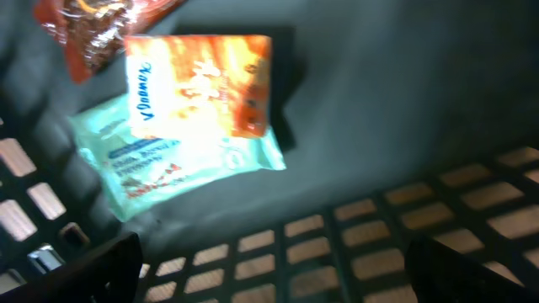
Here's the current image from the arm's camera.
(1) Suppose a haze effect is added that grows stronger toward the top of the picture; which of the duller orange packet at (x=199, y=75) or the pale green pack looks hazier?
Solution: The duller orange packet.
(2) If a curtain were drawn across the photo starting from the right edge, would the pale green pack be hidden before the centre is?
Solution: No.
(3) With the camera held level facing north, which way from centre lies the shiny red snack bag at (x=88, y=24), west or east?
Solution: West.
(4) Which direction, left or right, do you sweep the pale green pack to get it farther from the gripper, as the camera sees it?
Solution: Left.
